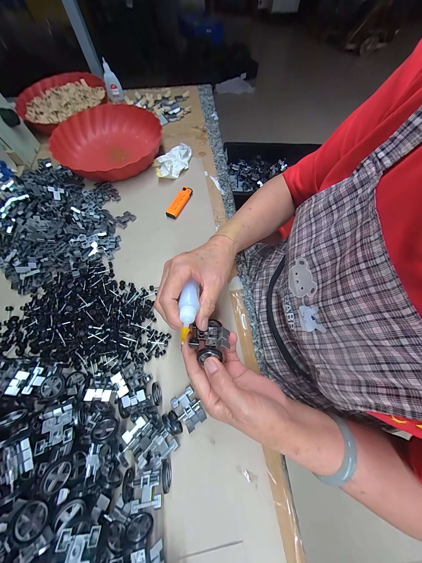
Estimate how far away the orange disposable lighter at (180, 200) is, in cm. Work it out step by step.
Opposite edges: (189, 187), (169, 217)
Physical size ≈ 7.7 cm
Apparent size = √((189 - 169)² + (217 - 187)²) = 36 px
Focal length ≈ 190 px
Distance from the camera = focal length × physical size / apparent size = 190 × 7.7 / 36 = 40.6 cm
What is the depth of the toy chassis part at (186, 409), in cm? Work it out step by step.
Opposite edges: (172, 399), (194, 429)
Physical size ≈ 4.9 cm
Apparent size = √((194 - 172)² + (429 - 399)²) = 37 px
Distance from the camera = focal length × physical size / apparent size = 190 × 4.9 / 37 = 25.2 cm
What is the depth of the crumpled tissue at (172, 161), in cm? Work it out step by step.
Opposite edges: (156, 174), (192, 153)
Physical size ≈ 9.8 cm
Apparent size = √((192 - 156)² + (174 - 153)²) = 42 px
Distance from the camera = focal length × physical size / apparent size = 190 × 9.8 / 42 = 44.3 cm
